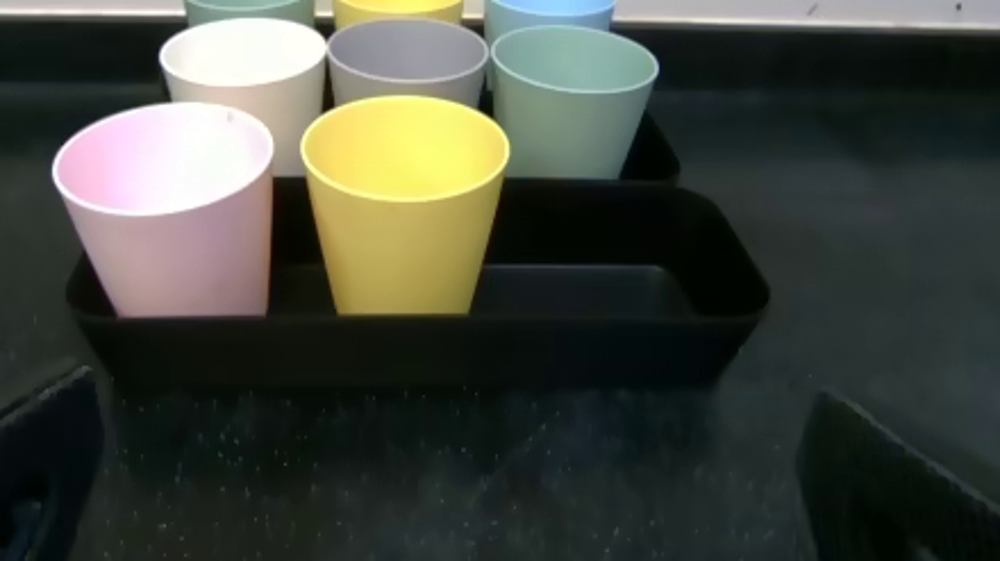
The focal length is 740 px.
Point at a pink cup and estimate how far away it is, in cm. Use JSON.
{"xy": [162, 171], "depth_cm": 29.6}
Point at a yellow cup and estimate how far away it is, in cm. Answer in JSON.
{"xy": [405, 155], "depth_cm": 31.1}
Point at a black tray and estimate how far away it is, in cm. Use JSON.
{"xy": [646, 260], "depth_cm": 35.9}
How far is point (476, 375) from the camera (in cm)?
29.1
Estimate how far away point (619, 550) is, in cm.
23.8
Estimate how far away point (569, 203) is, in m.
0.34
